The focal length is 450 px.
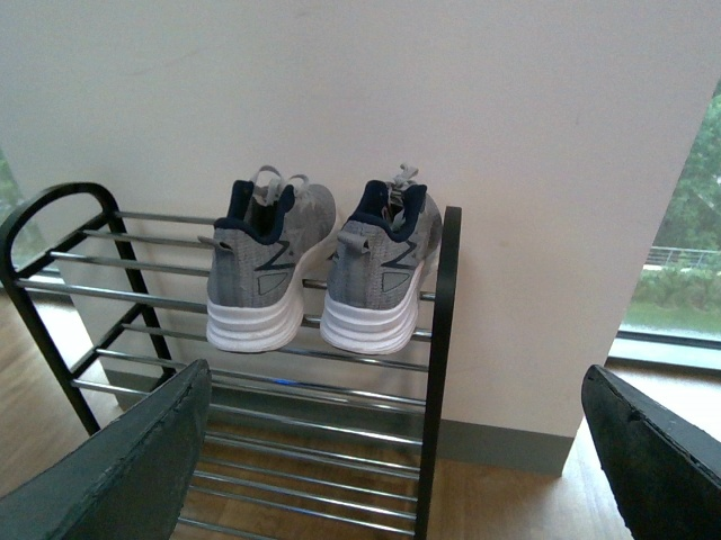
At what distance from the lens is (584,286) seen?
59.2cm

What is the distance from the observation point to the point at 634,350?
3.471ft

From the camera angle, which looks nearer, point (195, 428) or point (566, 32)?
point (195, 428)

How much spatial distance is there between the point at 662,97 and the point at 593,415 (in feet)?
1.667

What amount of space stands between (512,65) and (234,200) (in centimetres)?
32.5

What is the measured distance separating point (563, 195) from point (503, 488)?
1.871 feet

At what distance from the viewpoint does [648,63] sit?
17.85 inches

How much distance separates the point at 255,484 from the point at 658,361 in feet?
3.184

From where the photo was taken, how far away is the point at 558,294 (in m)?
0.603

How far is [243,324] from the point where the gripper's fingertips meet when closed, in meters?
0.311

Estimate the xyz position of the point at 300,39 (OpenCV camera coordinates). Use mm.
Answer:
(-67, -262, 496)

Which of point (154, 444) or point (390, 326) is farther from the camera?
point (390, 326)

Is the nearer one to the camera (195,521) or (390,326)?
(390,326)

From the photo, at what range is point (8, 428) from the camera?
1.023 meters

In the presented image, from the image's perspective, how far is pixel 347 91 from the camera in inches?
20.33

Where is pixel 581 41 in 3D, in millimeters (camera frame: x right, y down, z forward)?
(225, -239, 453)

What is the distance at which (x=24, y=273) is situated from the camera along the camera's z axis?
1.683 ft

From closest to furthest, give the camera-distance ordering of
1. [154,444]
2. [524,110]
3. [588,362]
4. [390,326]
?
[154,444]
[390,326]
[524,110]
[588,362]

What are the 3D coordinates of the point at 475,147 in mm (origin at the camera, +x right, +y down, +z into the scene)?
(135, -150, 525)

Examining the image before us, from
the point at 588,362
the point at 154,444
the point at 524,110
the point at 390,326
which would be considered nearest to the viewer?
the point at 154,444

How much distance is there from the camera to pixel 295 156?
567 millimetres

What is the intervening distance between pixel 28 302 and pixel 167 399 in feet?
1.840

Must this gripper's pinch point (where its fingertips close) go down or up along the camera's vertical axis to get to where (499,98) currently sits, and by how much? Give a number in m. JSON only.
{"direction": "up", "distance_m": 0.218}

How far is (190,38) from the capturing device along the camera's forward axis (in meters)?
0.517

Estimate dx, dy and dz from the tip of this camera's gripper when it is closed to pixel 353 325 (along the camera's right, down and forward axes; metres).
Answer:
(-0.014, 0.021, 0.286)

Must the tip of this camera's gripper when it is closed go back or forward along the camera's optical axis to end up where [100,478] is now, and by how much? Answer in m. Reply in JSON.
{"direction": "back", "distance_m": 0.036}

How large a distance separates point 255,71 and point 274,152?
0.316 feet
